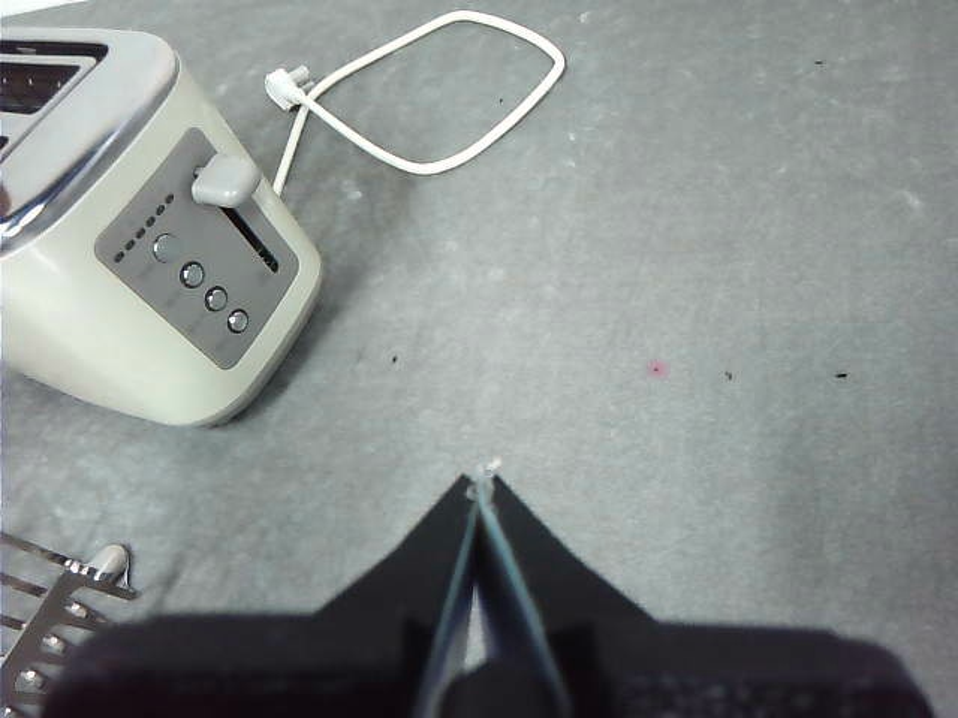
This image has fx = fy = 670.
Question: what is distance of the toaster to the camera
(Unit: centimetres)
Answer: 33.2 cm.

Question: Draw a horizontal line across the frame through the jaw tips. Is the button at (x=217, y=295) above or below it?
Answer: Above.

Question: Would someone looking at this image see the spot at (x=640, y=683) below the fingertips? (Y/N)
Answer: Y.

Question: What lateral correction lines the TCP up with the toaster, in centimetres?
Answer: Left by 16.1 cm.

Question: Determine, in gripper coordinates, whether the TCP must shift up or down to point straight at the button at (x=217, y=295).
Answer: Down.

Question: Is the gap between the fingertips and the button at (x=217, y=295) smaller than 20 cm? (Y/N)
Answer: N.

